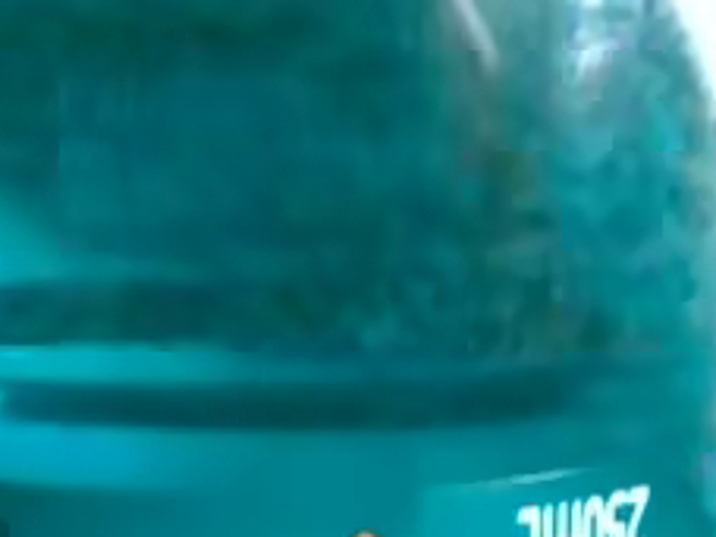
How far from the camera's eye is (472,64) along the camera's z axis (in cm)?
6.5

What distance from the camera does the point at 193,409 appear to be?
2.55 inches

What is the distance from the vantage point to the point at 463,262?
2.62 inches

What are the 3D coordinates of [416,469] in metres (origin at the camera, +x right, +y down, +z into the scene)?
(0.003, 0.013, 0.066)

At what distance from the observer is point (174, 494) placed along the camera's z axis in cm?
6.5

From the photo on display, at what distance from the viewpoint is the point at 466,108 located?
0.066 m

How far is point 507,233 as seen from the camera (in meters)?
0.067

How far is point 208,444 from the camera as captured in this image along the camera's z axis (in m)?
0.065

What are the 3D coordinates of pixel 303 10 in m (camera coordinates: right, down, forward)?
(-0.004, -0.016, 0.064)

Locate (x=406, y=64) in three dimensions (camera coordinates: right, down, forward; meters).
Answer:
(0.003, -0.013, 0.065)

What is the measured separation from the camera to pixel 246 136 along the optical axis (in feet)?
0.212

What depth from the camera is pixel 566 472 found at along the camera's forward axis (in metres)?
0.069

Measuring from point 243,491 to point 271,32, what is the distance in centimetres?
2.9
